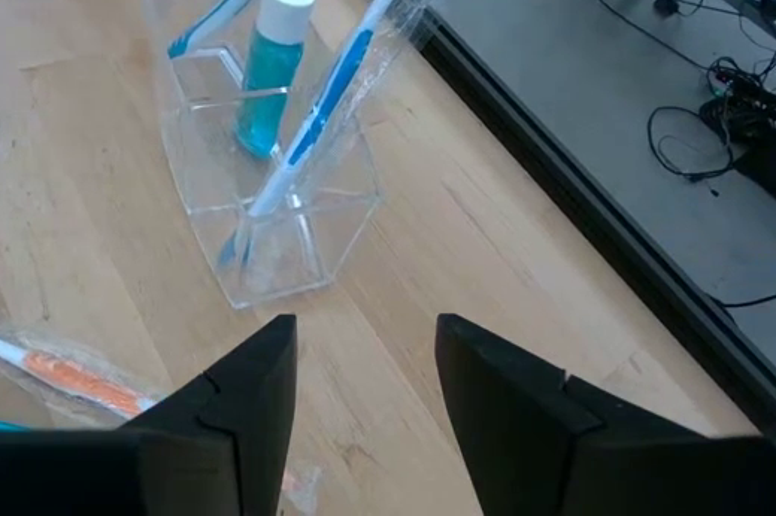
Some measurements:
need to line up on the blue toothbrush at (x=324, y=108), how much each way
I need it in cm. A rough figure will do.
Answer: Just 1 cm left and 4 cm up.
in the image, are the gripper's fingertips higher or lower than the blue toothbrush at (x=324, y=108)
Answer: In the image, the gripper's fingertips appear lower than the blue toothbrush at (x=324, y=108).
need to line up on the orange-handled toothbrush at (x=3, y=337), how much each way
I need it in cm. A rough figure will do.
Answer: Just 14 cm left and 5 cm down.
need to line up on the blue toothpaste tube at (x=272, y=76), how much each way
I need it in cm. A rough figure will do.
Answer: Just 3 cm left and 5 cm up.
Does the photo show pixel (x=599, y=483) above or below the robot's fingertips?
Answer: In the photo, pixel (x=599, y=483) is below the robot's fingertips.
